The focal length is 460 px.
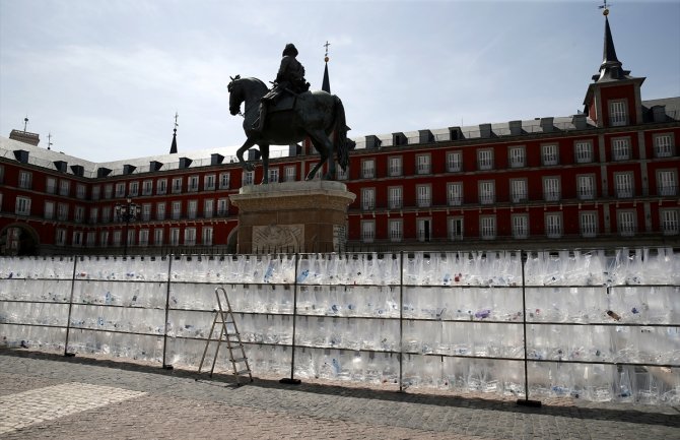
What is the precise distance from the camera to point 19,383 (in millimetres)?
6984

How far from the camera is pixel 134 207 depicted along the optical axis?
112ft

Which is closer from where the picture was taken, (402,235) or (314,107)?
(314,107)

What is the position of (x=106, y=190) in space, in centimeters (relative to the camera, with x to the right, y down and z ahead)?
(-2735, -344, 5409)

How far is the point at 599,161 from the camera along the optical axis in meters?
36.3

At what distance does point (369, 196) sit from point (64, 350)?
34.3 metres

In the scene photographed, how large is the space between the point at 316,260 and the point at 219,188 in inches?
1677

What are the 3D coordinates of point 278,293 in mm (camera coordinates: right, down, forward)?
(-1020, 1214, 7688)

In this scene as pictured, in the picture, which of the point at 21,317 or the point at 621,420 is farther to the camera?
the point at 21,317

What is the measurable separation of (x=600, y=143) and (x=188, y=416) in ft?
128

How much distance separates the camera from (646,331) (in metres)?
5.81

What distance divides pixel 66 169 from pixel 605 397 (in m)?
58.0

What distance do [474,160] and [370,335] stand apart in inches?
1378

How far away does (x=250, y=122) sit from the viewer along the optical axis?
413 inches

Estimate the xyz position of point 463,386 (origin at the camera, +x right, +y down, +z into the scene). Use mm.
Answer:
(1729, 2334, 6488)

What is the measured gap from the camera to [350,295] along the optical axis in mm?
7262

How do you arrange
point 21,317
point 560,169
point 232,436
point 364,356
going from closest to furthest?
point 232,436
point 364,356
point 21,317
point 560,169

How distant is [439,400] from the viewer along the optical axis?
20.7 ft

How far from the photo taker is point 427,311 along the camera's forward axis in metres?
6.80

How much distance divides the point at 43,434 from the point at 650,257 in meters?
7.35

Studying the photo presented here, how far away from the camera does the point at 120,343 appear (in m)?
8.83

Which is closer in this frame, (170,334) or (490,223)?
(170,334)

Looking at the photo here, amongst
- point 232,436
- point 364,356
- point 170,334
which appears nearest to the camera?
point 232,436
